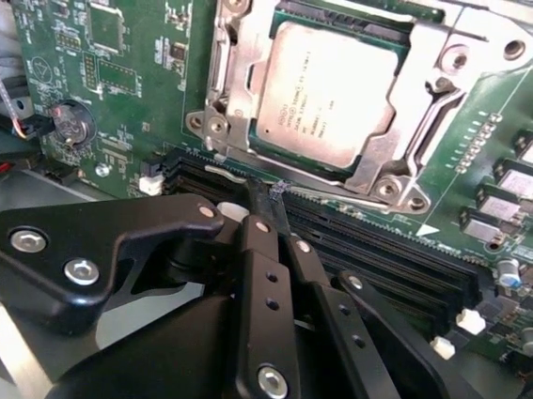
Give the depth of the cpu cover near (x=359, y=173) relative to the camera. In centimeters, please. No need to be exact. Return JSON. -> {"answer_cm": 13}
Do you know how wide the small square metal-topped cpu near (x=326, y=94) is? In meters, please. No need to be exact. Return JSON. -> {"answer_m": 0.04}
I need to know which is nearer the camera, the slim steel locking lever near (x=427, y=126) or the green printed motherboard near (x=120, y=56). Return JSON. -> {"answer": "slim steel locking lever"}
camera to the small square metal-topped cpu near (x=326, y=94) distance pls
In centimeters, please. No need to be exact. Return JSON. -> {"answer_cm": 12}
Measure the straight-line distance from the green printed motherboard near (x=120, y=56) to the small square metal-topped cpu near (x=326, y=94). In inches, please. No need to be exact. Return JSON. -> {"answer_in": 4}
